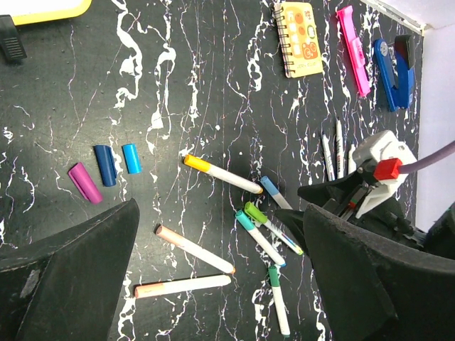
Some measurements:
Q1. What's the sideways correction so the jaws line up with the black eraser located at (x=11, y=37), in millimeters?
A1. 157 mm to the left

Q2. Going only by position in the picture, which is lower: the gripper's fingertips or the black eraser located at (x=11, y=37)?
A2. the gripper's fingertips

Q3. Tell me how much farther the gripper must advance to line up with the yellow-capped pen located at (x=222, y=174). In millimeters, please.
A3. 141 mm

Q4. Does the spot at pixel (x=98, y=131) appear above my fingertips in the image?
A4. yes

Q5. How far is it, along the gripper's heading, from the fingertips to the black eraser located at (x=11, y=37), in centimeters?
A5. 12.7 cm

